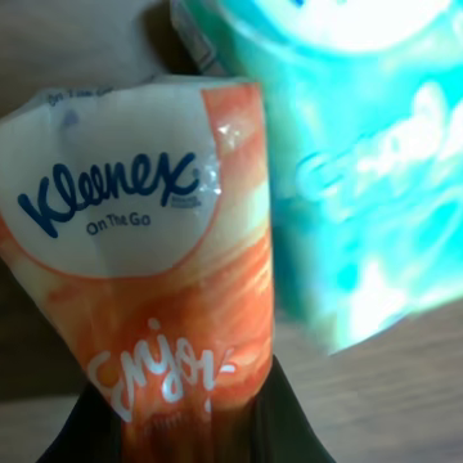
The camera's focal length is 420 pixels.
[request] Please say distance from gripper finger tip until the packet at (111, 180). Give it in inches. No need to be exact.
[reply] My estimate: 2 in.
